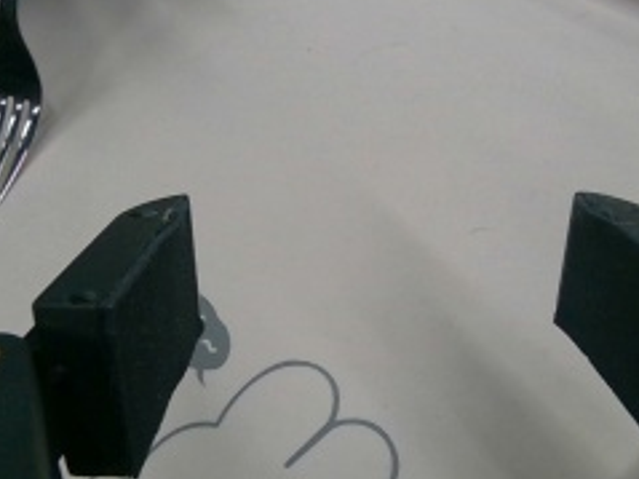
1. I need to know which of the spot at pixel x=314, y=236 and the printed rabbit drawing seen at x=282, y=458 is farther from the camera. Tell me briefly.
The spot at pixel x=314, y=236 is farther.
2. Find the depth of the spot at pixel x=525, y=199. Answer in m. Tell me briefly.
About 0.164m.
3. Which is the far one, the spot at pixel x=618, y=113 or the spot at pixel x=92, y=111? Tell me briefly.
Probably the spot at pixel x=92, y=111.
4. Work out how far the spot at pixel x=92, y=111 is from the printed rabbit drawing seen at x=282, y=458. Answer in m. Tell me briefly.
Close to 0.162m.
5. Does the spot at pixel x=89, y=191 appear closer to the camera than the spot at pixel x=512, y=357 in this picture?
no
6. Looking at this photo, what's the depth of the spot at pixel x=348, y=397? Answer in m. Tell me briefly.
Its depth is about 0.149m.
